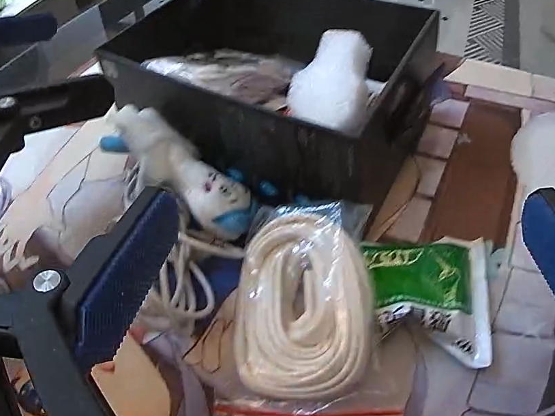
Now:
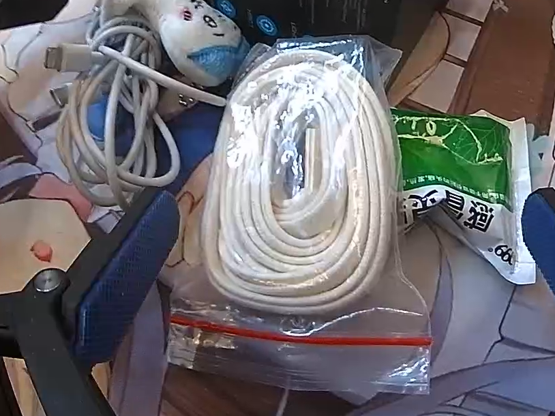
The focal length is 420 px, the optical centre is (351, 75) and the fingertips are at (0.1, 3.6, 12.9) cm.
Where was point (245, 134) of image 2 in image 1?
[260, 277]
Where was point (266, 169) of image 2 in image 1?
[276, 301]
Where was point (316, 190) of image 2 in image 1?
[313, 313]
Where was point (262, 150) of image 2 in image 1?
[273, 288]
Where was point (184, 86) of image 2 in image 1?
[211, 241]
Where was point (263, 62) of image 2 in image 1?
[268, 222]
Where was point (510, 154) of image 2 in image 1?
[469, 268]
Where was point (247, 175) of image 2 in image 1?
[263, 306]
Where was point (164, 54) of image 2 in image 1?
[192, 217]
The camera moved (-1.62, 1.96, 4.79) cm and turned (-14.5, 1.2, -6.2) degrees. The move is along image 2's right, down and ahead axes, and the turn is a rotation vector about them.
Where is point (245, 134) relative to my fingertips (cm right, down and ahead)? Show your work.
In image 1: (260, 277)
Lens distortion: too large to triangulate
Estimated depth ≈ 12.6 cm
Right of the camera = (x - centre x) × depth / focal length = (245 - 351) × 12.6 / 420 = -3.2 cm
Down from the camera = (y - centre y) × depth / focal length = (134 - 75) × 12.6 / 420 = 1.8 cm
Offset = (right, down, depth) - fingertips = (-3.2, 1.8, 12.6) - (0.1, 3.6, 12.9) = (-3.3, -1.8, -0.3) cm
Between the fingers? no
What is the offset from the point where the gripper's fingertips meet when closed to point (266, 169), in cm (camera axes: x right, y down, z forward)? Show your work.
In image 1: (276, 301)
Lens distortion: too large to triangulate
Estimated depth ≈ 11.8 cm
Right of the camera = (x - centre x) × depth / focal length = (266 - 351) × 11.8 / 420 = -2.4 cm
Down from the camera = (y - centre y) × depth / focal length = (169 - 75) × 11.8 / 420 = 2.6 cm
Offset = (right, down, depth) - fingertips = (-2.4, 2.6, 11.8) - (0.1, 3.6, 12.9) = (-2.5, -1.0, -1.1) cm
Between the fingers? maybe
